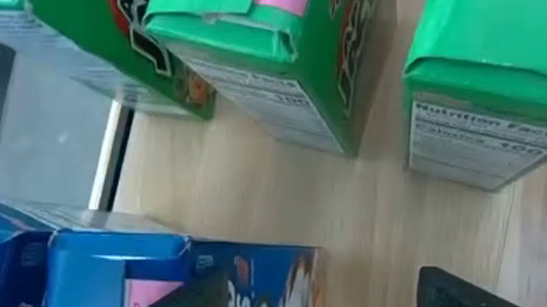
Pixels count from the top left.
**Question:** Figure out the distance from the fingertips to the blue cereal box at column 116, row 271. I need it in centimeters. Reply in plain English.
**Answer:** Distance from the claw tips to the blue cereal box at column 116, row 271 is estimated at 4.9 cm.

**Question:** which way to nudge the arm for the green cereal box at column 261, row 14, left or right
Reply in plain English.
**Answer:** The green cereal box at column 261, row 14 is positioned to the gripper's left.

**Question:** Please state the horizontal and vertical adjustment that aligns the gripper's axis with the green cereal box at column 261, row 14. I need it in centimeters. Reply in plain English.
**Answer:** The alignment correction needed for the green cereal box at column 261, row 14 in the gripper frame is 1.5 cm to the left and 6.1 cm up.

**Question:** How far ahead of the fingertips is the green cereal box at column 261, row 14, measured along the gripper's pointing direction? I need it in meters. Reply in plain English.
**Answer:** The along-axis distance from the fingertips to the green cereal box at column 261, row 14 works out to 0.012 m.

